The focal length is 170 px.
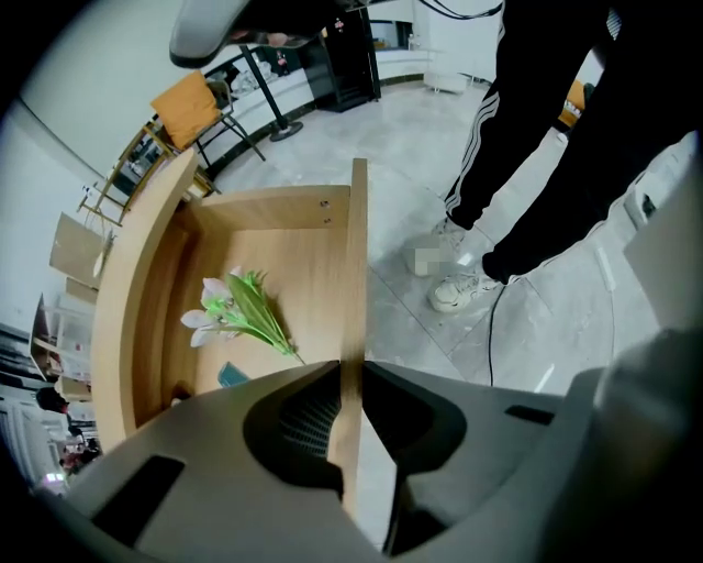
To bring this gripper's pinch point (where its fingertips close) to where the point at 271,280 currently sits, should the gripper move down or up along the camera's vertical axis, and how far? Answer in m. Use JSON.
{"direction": "up", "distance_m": 0.054}

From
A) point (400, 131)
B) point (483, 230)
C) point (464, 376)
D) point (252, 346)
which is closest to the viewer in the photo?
point (252, 346)

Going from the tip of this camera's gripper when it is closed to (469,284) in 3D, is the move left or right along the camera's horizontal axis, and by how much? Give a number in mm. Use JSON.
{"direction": "right", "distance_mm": 326}

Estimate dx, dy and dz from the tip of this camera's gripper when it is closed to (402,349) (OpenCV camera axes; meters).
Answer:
(0.142, 0.143, 0.342)

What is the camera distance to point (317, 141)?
89.2cm

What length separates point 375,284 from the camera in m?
0.53

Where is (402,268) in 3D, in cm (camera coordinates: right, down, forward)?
(16.9, -4.1, 52.7)

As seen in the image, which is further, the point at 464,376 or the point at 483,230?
the point at 483,230

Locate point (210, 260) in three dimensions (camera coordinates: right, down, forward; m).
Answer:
(-0.144, -0.022, 0.141)

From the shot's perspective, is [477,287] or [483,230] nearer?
[477,287]

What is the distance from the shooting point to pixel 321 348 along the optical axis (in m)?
0.13

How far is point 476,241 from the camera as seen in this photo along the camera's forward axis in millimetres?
508

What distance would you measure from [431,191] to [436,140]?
454 mm

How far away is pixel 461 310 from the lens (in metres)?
0.45

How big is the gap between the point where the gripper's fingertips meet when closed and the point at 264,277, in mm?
105

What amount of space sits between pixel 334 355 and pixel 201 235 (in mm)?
188

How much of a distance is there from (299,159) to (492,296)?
1172 mm

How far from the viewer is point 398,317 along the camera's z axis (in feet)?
1.58

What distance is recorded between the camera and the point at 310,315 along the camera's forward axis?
0.433 ft

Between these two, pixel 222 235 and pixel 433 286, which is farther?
pixel 433 286

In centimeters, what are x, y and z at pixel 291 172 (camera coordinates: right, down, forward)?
(-33.8, -62.8, 82.6)

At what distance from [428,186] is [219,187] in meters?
1.47

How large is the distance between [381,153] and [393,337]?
2.837ft

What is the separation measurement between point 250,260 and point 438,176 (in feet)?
2.66

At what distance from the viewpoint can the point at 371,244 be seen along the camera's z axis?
0.58m

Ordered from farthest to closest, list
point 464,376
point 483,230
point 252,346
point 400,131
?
1. point 400,131
2. point 483,230
3. point 464,376
4. point 252,346

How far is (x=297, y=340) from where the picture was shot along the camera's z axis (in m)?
0.13
